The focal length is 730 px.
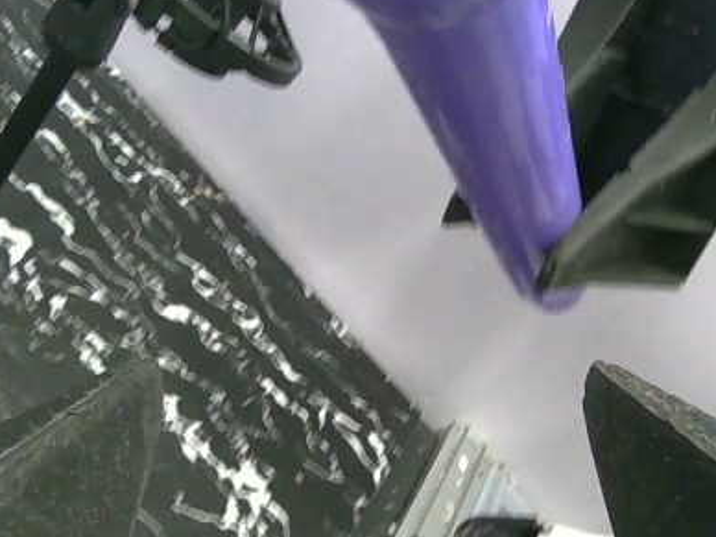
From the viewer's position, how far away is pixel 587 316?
71.0 centimetres

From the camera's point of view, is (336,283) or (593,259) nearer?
(593,259)

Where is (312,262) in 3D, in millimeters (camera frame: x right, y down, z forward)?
(-48, -6, 776)

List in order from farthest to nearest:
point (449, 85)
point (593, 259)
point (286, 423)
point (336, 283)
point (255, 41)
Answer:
point (336, 283), point (286, 423), point (255, 41), point (593, 259), point (449, 85)

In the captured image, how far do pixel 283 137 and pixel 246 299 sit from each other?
0.590 feet

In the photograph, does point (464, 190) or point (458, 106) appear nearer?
point (458, 106)

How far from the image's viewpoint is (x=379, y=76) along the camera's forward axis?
27.40 inches

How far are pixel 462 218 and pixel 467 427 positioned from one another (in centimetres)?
60.8

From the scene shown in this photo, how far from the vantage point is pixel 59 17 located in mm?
239

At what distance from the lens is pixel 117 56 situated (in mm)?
788

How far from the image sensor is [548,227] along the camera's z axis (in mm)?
203

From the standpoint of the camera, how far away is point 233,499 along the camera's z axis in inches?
21.01

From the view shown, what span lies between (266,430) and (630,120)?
1.377 ft

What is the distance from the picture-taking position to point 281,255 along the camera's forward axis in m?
0.766

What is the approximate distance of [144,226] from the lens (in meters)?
0.651

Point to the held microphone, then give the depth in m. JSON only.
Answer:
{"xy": [451, 45], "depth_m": 0.129}

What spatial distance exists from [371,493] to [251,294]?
8.50 inches

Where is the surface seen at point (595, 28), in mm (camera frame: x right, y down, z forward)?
(83, -84, 251)
